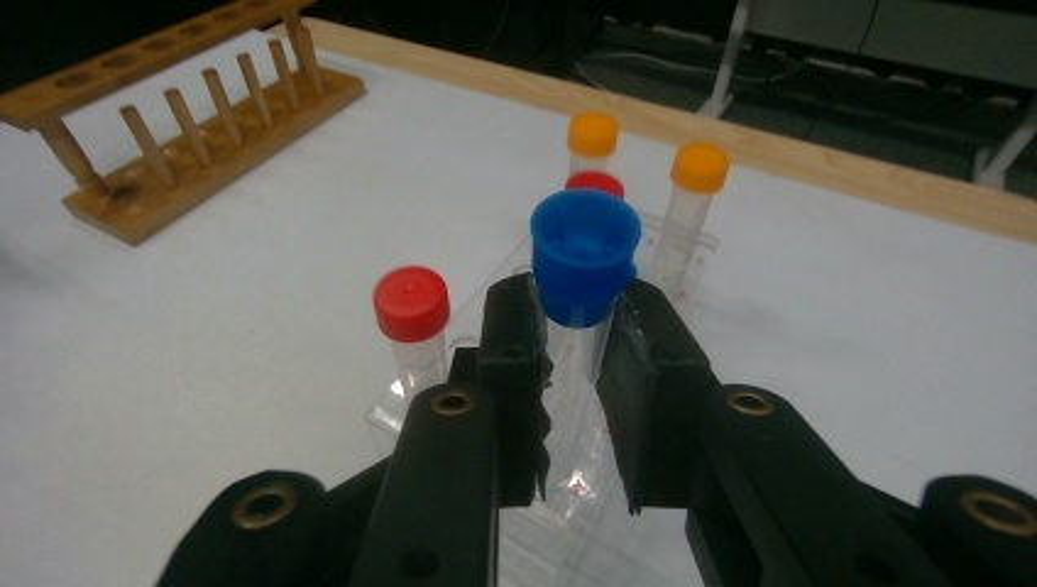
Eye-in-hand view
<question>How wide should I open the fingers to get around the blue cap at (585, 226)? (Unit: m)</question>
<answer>0.012 metres</answer>
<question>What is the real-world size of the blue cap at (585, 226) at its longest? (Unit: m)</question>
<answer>0.020 metres</answer>
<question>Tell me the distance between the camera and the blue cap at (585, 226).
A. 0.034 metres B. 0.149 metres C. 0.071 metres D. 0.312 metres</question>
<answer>C</answer>
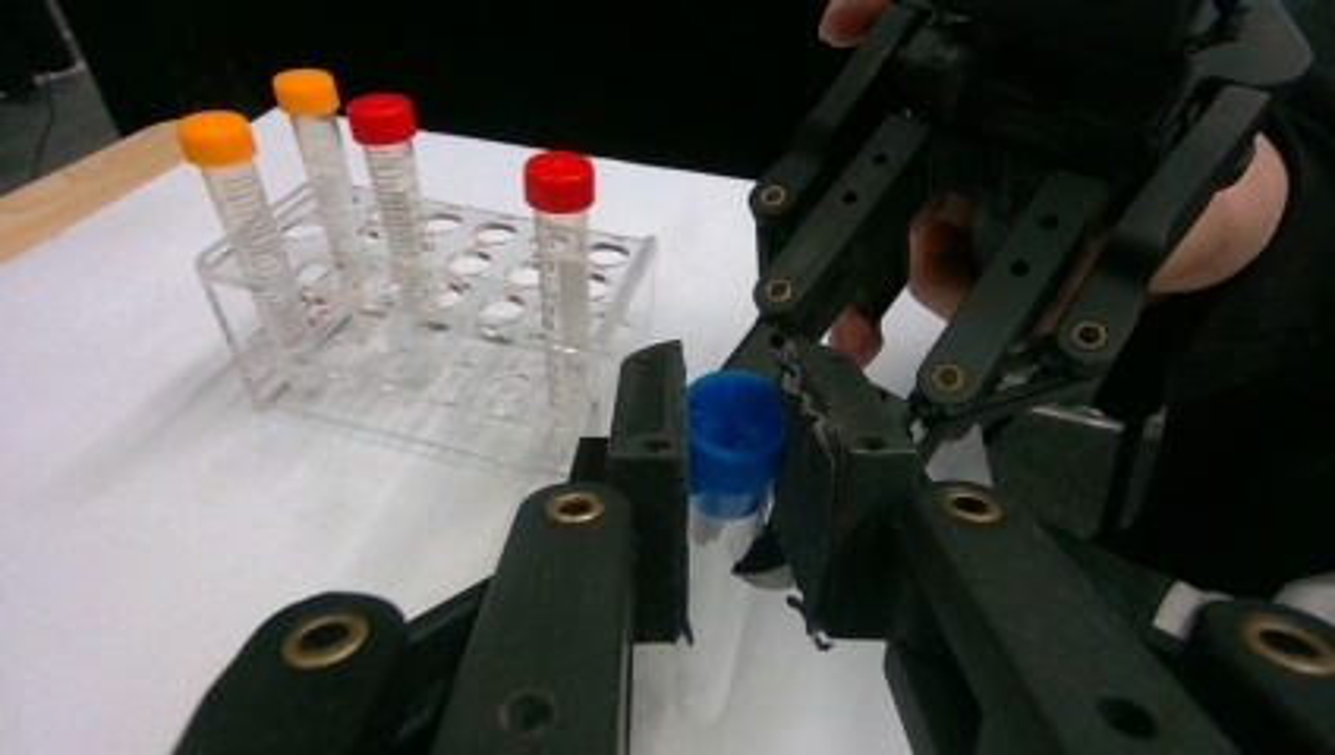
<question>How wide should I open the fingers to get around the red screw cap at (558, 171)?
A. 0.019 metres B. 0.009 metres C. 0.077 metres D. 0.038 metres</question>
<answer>A</answer>
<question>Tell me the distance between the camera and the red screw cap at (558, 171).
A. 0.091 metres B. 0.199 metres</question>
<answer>B</answer>
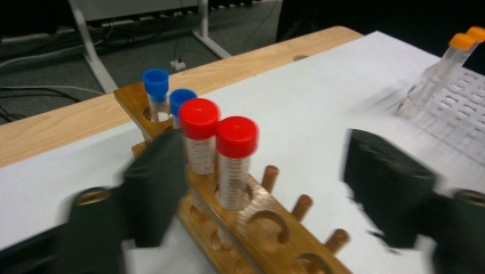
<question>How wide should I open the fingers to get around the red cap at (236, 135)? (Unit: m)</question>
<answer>0.020 metres</answer>
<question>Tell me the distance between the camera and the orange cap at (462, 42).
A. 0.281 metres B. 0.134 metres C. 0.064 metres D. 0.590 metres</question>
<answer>A</answer>
